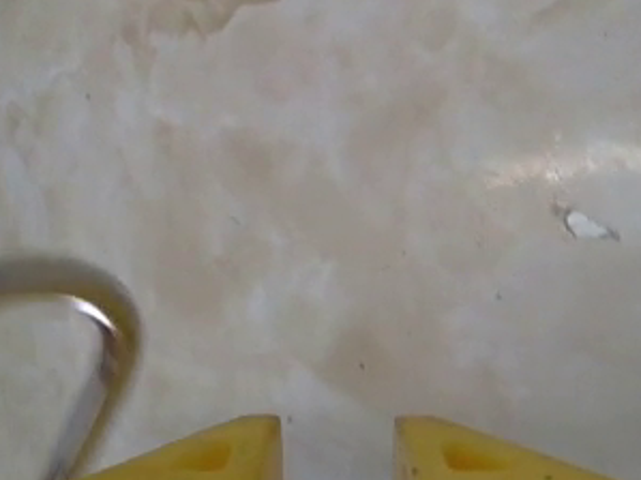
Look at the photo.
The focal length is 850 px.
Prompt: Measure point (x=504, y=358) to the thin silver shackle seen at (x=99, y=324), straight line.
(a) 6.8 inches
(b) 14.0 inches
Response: (a) 6.8 inches

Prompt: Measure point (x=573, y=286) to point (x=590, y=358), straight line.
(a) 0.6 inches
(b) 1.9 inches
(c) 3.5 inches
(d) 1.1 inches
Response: (a) 0.6 inches

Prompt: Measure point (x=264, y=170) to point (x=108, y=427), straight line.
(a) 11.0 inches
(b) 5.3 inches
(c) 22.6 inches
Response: (b) 5.3 inches

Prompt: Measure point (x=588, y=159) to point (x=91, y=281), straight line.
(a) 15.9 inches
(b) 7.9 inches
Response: (b) 7.9 inches

